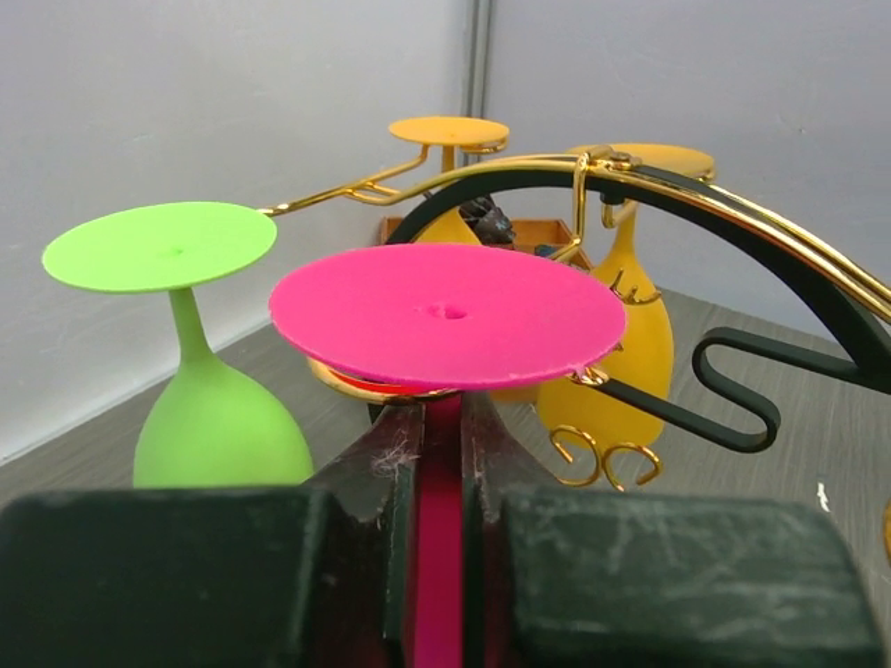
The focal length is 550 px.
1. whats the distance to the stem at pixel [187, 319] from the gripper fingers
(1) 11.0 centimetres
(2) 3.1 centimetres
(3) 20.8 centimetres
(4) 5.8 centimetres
(1)
